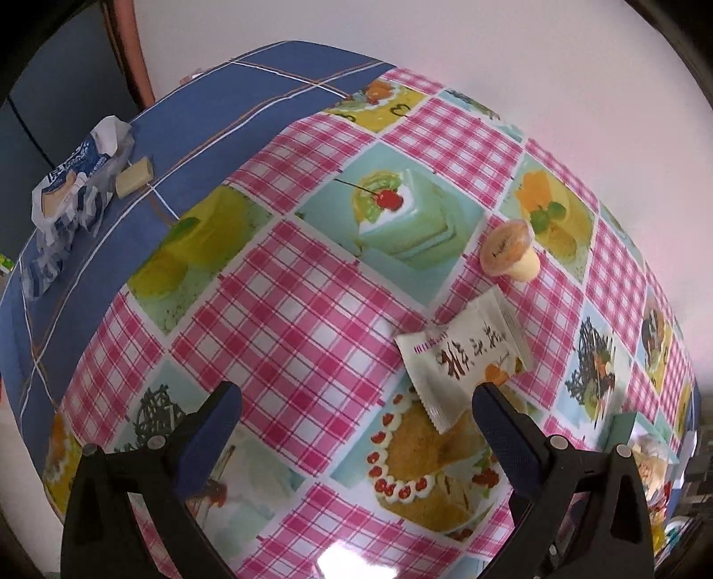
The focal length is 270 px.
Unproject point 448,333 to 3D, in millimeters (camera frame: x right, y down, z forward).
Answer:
(54, 16, 153)

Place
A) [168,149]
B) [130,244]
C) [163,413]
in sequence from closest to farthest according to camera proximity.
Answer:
[163,413] < [130,244] < [168,149]

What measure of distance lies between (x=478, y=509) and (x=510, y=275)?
16.8 centimetres

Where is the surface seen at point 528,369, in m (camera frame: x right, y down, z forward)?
(0.114, 0.042, 0.152)

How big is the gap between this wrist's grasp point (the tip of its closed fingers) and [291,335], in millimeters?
53

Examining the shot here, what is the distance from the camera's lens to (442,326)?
158mm

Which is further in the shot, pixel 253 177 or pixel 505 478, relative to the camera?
pixel 253 177

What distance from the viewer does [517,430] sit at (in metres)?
0.071

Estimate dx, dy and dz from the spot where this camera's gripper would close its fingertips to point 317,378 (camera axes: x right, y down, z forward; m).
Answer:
(-0.022, 0.008, 0.026)

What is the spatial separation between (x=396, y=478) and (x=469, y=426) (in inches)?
2.28

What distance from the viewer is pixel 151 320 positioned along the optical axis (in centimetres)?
15.2

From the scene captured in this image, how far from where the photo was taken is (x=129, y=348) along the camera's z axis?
5.64 inches

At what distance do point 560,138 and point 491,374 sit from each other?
12.56 inches

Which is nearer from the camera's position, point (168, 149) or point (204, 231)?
point (204, 231)

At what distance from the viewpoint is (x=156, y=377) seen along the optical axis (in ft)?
0.464

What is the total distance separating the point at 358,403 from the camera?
0.155 metres

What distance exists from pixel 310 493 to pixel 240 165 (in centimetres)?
25.2

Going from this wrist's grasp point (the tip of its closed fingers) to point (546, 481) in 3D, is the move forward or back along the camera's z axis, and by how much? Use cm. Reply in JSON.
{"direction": "back", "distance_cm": 8.3}

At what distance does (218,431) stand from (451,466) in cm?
14.1

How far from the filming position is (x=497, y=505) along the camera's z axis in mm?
138

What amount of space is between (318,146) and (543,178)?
9.55 inches

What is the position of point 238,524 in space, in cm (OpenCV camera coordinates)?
(-7.4, 13.8, 12.0)

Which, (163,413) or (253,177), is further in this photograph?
(253,177)

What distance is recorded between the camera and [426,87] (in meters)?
0.256

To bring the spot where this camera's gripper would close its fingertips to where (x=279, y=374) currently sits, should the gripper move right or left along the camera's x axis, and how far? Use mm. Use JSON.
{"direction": "left", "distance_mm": 44}

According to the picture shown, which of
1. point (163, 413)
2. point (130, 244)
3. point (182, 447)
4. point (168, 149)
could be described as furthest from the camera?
point (168, 149)

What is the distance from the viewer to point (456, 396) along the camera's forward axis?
145 millimetres
